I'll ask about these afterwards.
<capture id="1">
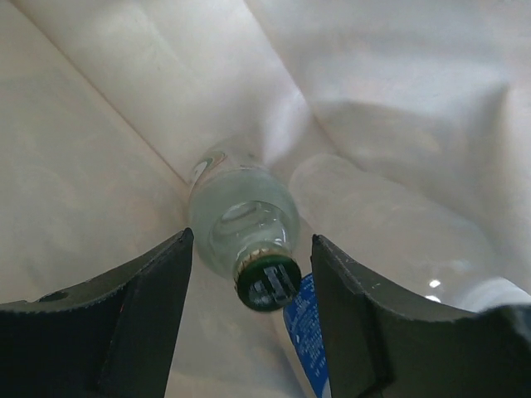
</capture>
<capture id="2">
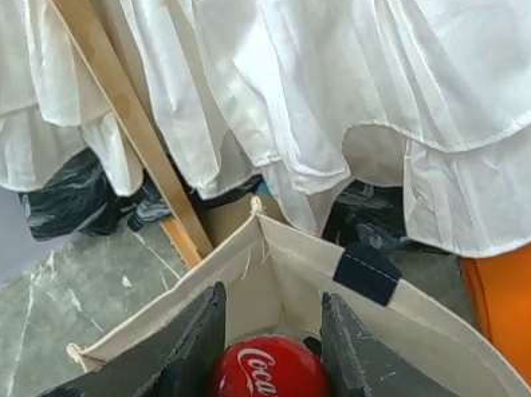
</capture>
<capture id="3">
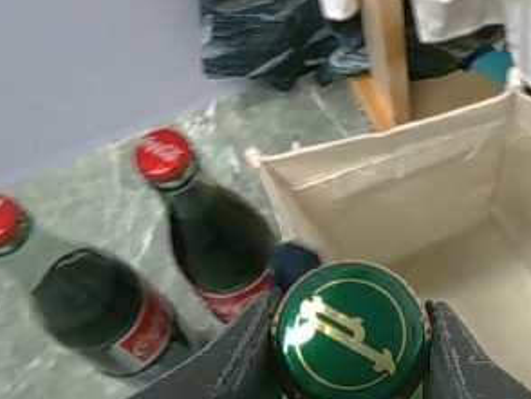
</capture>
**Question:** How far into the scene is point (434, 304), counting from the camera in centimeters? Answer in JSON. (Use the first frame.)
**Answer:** {"answer_cm": 7.4}

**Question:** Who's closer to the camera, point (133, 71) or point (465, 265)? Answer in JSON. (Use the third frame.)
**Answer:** {"answer": "point (465, 265)"}

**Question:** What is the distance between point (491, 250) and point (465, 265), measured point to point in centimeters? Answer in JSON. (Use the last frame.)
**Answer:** {"answer_cm": 2.7}

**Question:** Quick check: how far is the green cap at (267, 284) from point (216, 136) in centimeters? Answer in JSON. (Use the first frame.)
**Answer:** {"answer_cm": 16.9}

